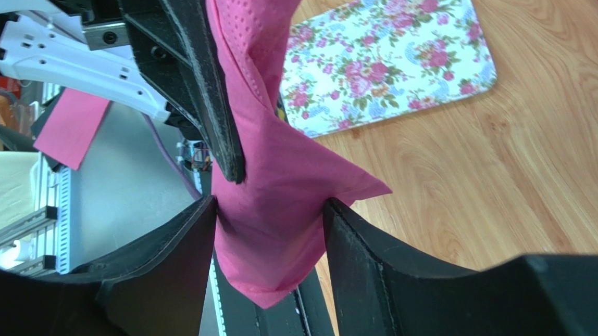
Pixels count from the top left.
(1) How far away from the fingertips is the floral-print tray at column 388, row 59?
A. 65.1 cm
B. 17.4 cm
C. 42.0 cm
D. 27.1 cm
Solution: C
